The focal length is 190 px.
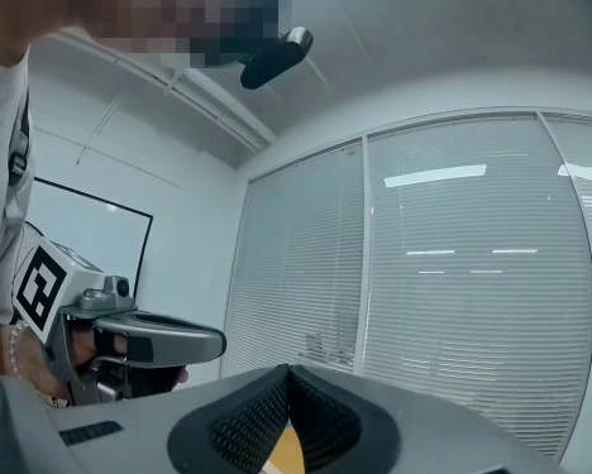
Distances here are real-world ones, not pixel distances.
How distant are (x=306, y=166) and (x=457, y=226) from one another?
3.468ft

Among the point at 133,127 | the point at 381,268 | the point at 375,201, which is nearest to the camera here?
the point at 381,268

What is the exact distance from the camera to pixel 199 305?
144.6cm

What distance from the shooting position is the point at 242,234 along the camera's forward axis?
1.59 meters

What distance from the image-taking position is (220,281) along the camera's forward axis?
155.1 cm

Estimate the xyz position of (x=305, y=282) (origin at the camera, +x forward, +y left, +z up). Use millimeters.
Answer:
(1079, -57, -262)

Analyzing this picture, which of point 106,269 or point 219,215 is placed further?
point 219,215

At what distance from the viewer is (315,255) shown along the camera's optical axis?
1107mm

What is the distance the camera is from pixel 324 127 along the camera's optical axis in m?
1.50

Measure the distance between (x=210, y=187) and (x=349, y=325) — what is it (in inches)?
68.45

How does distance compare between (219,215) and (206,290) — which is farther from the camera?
(219,215)

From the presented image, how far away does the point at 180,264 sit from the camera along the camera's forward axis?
1417mm

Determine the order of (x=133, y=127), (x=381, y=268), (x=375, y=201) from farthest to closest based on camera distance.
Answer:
1. (x=133, y=127)
2. (x=375, y=201)
3. (x=381, y=268)

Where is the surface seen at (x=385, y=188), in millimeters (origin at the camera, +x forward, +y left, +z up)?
(1015, -490, 274)

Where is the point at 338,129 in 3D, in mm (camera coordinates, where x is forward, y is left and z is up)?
(1395, -326, 830)

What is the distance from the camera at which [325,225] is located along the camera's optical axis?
3.765ft

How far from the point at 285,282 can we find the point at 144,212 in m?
1.14

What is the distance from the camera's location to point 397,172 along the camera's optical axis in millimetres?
1006

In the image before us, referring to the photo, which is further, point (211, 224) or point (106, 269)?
point (211, 224)

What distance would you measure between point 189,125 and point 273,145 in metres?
0.95

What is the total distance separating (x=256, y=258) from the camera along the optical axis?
138.5cm

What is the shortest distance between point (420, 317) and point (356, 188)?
0.77 m

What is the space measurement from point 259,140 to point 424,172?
154.7 centimetres
